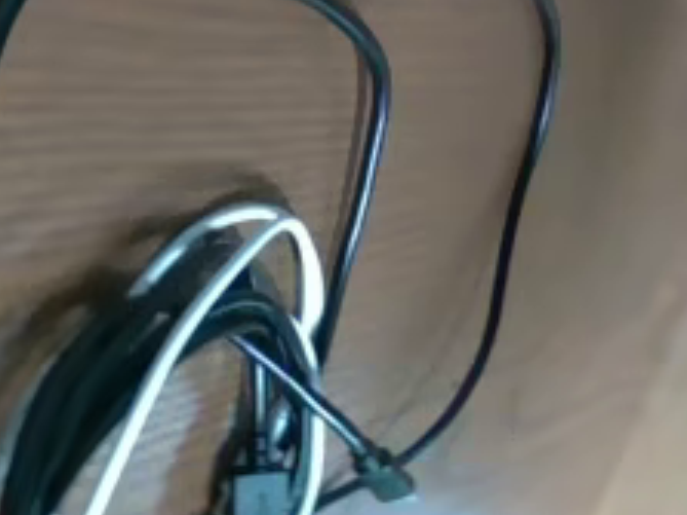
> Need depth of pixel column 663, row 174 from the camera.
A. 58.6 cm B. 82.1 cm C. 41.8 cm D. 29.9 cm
A. 58.6 cm
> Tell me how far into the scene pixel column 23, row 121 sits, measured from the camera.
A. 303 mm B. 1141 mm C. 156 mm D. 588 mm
C. 156 mm
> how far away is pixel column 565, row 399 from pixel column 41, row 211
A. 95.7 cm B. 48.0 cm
B. 48.0 cm
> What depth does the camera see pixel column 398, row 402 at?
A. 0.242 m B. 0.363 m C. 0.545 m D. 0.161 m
B. 0.363 m
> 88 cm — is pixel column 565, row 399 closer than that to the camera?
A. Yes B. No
A. Yes
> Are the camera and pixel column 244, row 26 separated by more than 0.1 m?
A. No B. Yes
B. Yes
